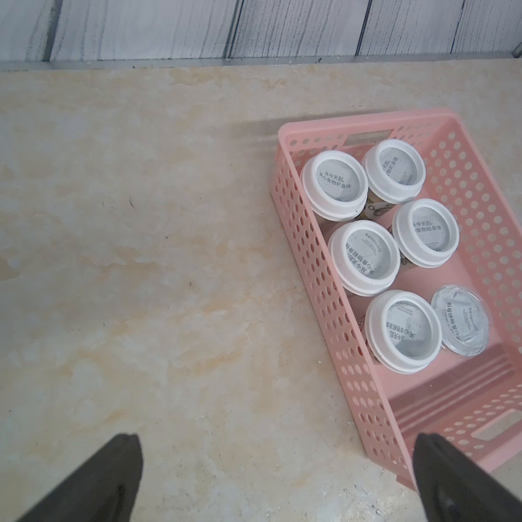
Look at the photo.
### Relative to where the hand is now, is the pink basket near (496, 253) left or right?
right

### Report the depth value at the pink basket near (496, 253). I need it in cm. Leave out the unit.
35.1

